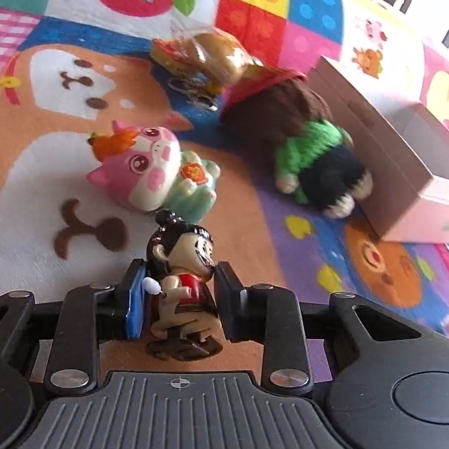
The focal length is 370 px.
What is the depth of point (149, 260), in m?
0.142
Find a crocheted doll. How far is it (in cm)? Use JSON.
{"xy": [281, 122], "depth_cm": 26.0}
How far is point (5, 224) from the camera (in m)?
0.162
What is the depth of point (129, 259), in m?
0.174
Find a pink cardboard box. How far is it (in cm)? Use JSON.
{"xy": [430, 194], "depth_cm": 23.0}
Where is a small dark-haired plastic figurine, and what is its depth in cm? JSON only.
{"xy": [178, 248], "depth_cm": 14.3}
